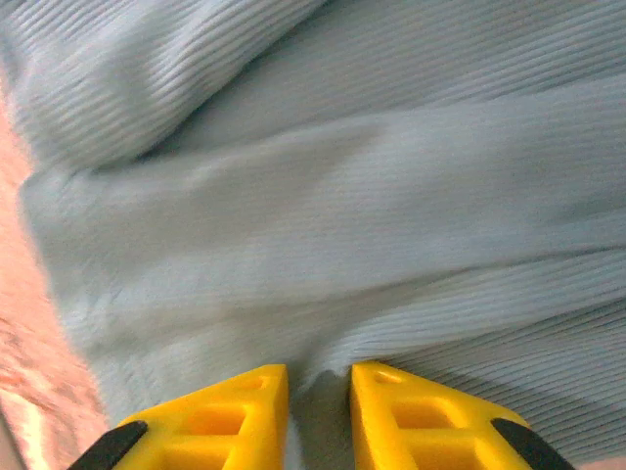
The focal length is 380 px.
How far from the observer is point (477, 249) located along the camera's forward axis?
8.5cm

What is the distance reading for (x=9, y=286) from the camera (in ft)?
0.357

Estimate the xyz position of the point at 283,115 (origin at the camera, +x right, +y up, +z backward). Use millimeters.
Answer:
(-7, 29, -91)

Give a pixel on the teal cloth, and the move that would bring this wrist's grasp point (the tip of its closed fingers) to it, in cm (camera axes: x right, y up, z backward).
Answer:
[342, 197], offset (0.6, 4.4, 0.4)

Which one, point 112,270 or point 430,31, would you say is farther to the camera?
point 112,270

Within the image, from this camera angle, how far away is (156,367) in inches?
4.18

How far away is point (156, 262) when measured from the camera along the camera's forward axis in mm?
102

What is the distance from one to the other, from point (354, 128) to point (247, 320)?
54 mm

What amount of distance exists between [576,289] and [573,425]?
0.033 meters

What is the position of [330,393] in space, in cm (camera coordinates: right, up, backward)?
(0.4, -3.9, -9.4)

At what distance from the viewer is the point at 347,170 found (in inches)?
3.46

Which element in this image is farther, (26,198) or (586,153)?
(26,198)

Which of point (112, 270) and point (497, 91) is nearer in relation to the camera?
point (497, 91)

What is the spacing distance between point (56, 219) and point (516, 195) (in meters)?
0.116

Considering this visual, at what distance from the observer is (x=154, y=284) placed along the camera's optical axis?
0.101m

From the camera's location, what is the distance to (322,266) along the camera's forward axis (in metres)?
0.090

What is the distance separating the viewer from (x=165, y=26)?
0.292 feet

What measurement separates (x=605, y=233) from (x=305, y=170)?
6.7 centimetres
